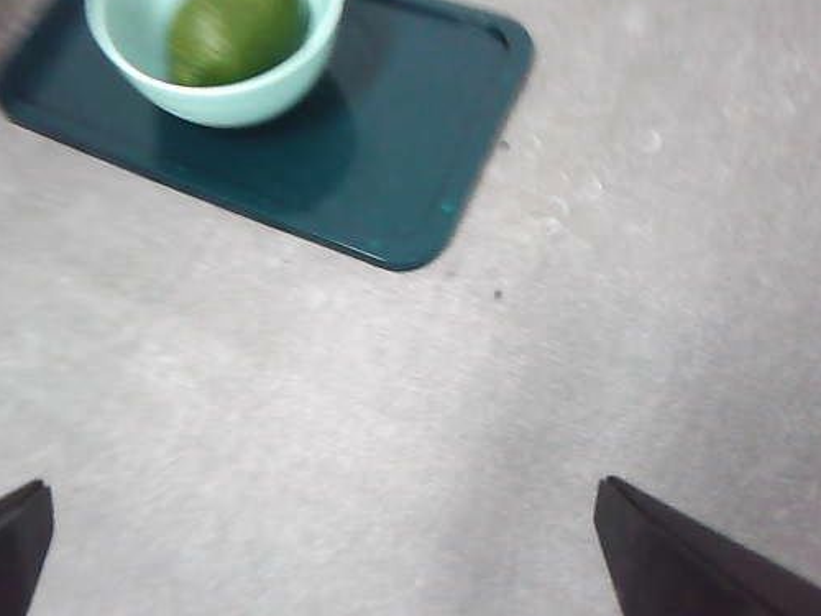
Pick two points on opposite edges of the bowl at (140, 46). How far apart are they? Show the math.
Physical span ≈ 11.2 cm
Edges: (91, 30), (337, 30)
Apparent span = 337 - 91 = 246 px
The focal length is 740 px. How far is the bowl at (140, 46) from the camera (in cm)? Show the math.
Depth = focal length × physical span / apparent span = 740 × 11.2 / 246 = 33.7 cm
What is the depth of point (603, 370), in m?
0.335
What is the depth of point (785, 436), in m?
0.319
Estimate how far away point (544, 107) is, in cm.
39.3
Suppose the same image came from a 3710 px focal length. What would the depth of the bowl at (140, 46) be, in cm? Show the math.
Depth = focal length × physical span / apparent span = 3710 × 11.2 / 246 = 168.9 cm
